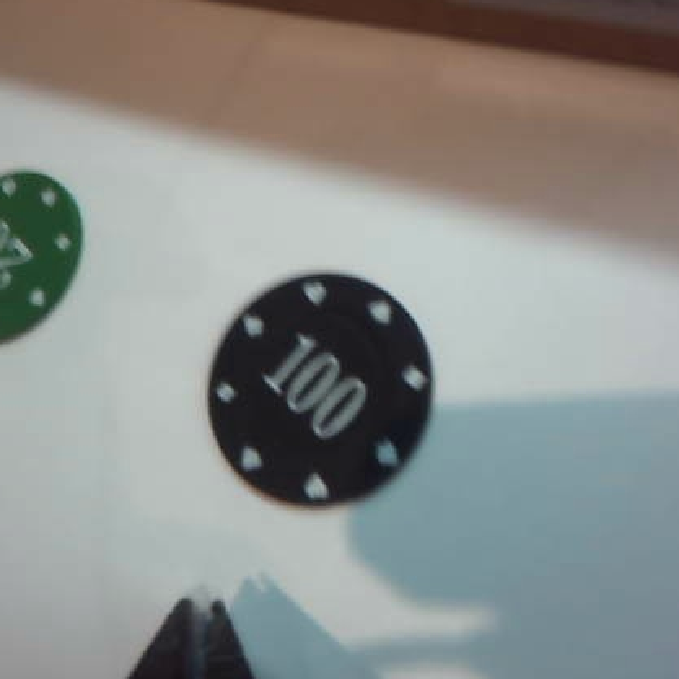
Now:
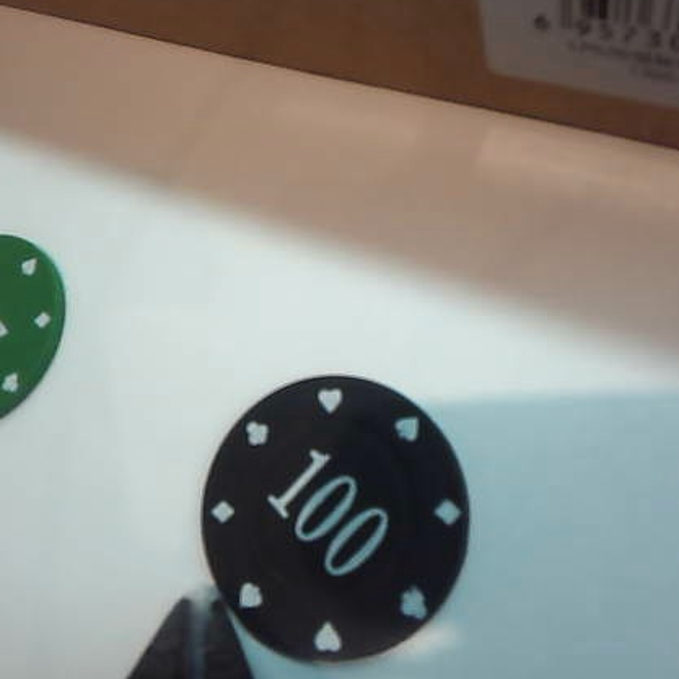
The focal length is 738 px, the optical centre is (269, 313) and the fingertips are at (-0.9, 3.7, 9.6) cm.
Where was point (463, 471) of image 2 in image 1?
[427, 344]
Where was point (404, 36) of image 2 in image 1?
out of view
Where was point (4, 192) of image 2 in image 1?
[23, 135]
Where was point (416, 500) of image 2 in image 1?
[388, 371]
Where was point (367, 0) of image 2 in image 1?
out of view
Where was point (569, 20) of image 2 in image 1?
out of view
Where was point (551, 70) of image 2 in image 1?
out of view
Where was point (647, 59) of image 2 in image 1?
out of view
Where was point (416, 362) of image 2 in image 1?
[388, 256]
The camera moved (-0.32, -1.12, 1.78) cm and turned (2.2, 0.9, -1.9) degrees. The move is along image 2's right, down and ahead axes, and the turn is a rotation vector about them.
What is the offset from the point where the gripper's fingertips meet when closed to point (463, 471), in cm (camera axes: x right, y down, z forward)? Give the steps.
In image 1: (427, 344)
Lens distortion: small
Without the rotation = (427, 344) rotated by (-2.2, -0.9, 1.9) degrees = (414, 377)
Disparity in y = 377 - 471 = -94 px
Pixels from centre = 377 - 313 = 64 px
Depth = (focal length × move down - pixels from centre × move ahead) / disparity = (738 × (-1.12) - 64 × 1.78) / (-94) = (-826.56 - 113.92) / (-94) = -940.48 / (-94) = 10.0 cm
Right of the camera = (x - centre x) × depth / focal length = (463 - 269) × 10.0 / 738 = 2.6 cm
Down from the camera = (y - centre y) × depth / focal length = (471 - 313) × 10.0 / 738 = 2.1 cm
Offset = (right, down, depth) - fingertips = (2.6, 2.1, 10.0) - (-0.9, 3.7, 9.6) = (3.5, -1.6, 0.4) cm
Between the fingers? maybe
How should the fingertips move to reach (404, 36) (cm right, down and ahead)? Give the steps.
In image 1: out of view, so can't triangulate
Estimated depth ≈ 11.0 cm
Right of the camera = (x - centre x) × depth / focal length = (404 - 269) × 11.0 / 738 = 2.0 cm
Down from the camera = (y - centre y) × depth / focal length = (36 - 313) × 11.0 / 738 = -4.1 cm
Offset = (right, down, depth) - fingertips = (2.0, -4.1, 11.0) - (-0.9, 3.7, 9.6) = (2.9, -7.8, 1.4) cm
Between the fingers? no
